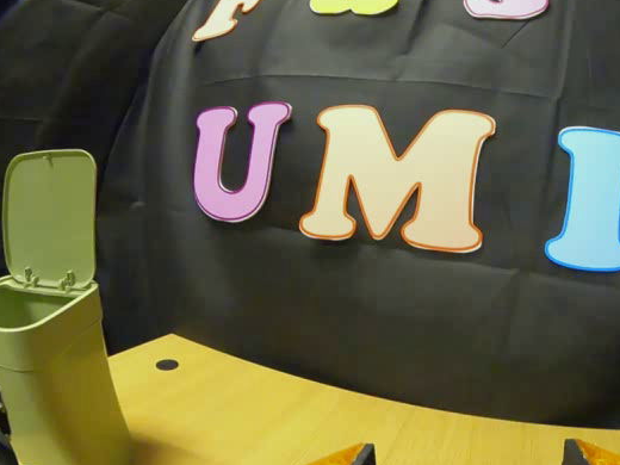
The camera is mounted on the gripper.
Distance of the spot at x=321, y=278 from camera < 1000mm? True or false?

True.

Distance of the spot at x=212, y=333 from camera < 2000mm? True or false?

True.

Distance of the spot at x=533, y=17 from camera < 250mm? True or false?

False.

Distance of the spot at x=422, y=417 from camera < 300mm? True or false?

False.

